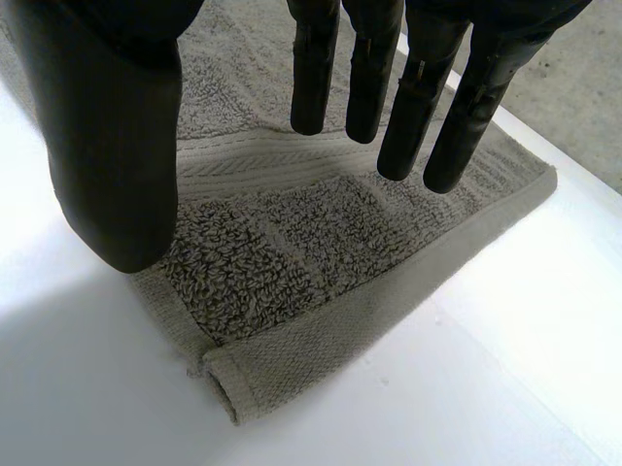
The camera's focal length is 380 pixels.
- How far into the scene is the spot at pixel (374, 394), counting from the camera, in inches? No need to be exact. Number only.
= 5
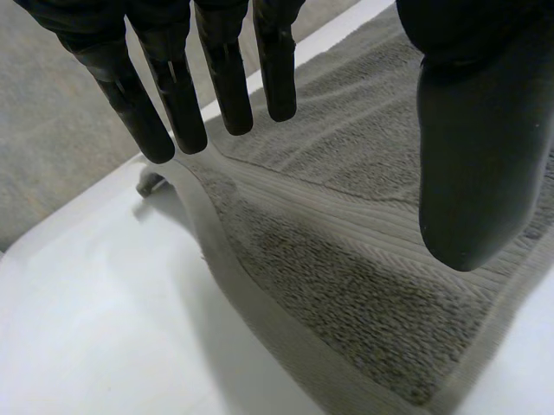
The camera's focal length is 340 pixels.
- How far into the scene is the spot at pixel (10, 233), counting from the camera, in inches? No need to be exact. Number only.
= 22
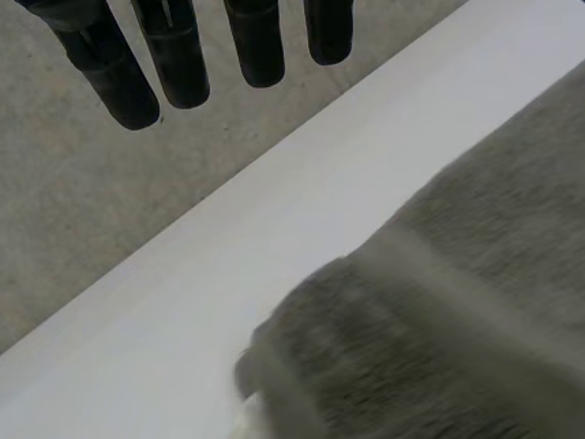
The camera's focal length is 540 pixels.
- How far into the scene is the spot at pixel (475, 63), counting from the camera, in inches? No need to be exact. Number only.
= 22
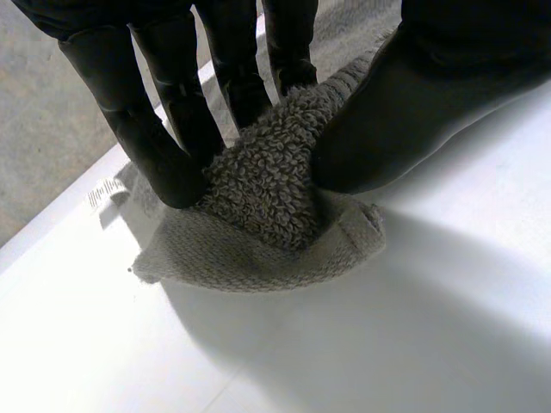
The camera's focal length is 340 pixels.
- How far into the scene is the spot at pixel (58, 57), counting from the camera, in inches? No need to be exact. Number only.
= 20
